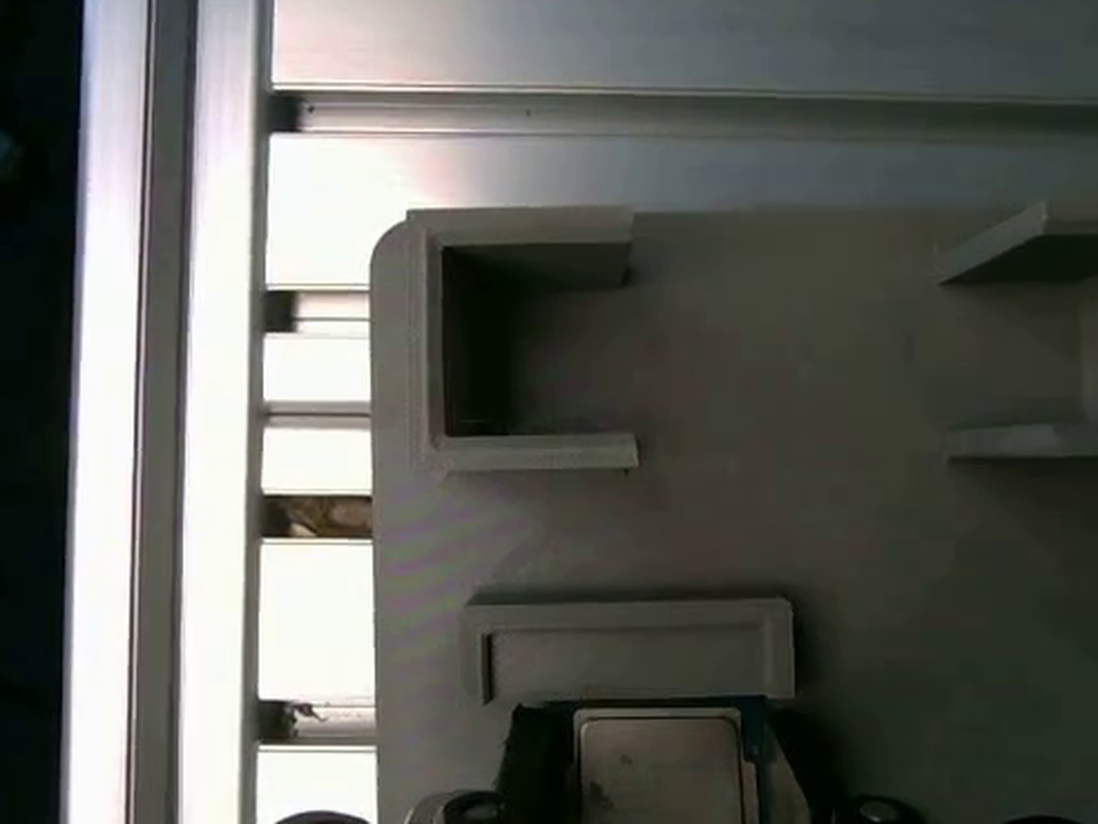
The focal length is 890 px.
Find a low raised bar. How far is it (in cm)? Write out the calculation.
Pixel: (628, 648)
Edge pixels: (460, 654), (793, 654)
Size in pixels = 793 − 460 = 333 px
Real size ≈ 5.9 cm
Depth = focal length × real size ÷ size in pixels = 890 × 5.9 ÷ 333 = 15.8 cm
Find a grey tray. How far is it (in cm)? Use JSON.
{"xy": [887, 601], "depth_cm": 16.7}
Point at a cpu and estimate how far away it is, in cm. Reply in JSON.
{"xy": [657, 811], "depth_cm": 15.2}
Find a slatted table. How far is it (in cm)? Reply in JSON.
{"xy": [777, 41], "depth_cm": 17.7}
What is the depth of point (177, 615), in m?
0.172
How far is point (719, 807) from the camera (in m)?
0.152
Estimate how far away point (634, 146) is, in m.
0.175
